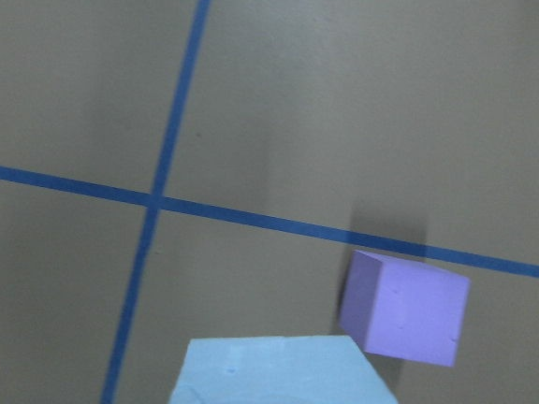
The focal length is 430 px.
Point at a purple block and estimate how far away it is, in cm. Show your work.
Pixel: (402, 306)
Opposite edges: (393, 357), (412, 261)
Apparent size = √((412 − 393)² + (357 − 261)²) = 98 px
True size ≈ 6.2 cm
Depth = focal length × true size / apparent size = 430 × 6.2 / 98 = 27.2 cm
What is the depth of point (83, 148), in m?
0.327
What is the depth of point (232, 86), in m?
0.338
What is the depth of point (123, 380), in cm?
32.2
